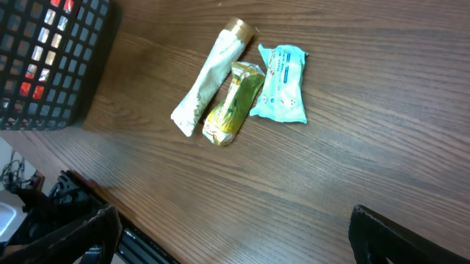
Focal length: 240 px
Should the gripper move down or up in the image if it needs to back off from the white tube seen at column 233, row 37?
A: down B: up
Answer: A: down
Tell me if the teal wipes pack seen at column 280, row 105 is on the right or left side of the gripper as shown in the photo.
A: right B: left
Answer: A: right
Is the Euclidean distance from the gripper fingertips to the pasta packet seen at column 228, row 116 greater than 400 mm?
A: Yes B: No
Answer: B: No
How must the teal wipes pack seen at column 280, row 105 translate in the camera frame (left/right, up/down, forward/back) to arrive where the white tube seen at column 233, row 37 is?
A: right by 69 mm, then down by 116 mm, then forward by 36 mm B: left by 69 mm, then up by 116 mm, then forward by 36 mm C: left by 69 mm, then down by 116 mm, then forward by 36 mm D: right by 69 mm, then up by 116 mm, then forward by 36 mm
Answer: B: left by 69 mm, then up by 116 mm, then forward by 36 mm
